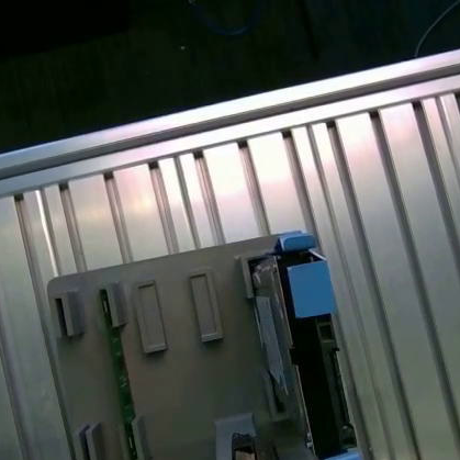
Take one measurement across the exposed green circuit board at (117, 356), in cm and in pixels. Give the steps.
Physical size ≈ 13.4 cm
Opposite edges: (105, 290), (136, 459)
Size in the image = sqrt((136 - 105)^2 + (459 - 290)^2) = 172 px
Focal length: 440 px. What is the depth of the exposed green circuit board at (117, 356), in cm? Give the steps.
Depth = focal length * physical size / size in the image = 440 * 13.4 / 172 = 34.3 cm
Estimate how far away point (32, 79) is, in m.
1.20
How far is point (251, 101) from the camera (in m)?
0.38
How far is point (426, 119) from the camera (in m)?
0.38
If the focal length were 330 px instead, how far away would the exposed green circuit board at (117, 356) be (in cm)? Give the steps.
Depth = focal length * physical size / size in the image = 330 * 13.4 / 172 = 25.7 cm
